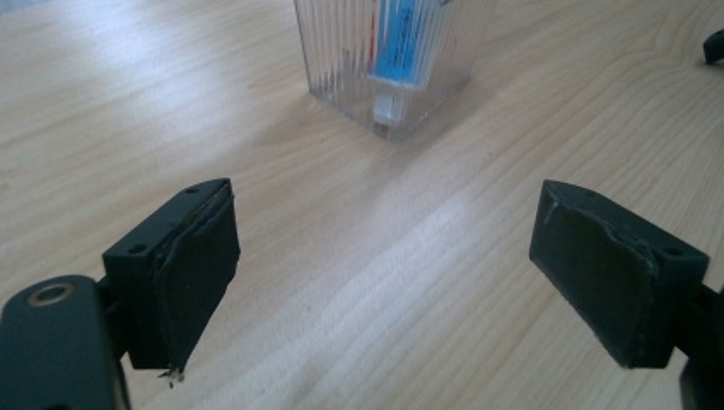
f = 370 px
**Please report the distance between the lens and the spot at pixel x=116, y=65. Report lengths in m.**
Depth: 0.277 m.

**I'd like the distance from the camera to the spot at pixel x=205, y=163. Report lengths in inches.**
Depth: 8.9 in.

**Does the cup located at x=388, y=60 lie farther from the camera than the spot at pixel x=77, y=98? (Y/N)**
N

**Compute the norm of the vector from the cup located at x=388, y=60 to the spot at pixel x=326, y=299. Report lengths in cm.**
Around 13.7 cm, point to point.

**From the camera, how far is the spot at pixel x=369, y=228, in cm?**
About 20.4 cm from the camera.

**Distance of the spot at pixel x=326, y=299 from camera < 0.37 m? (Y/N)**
Y

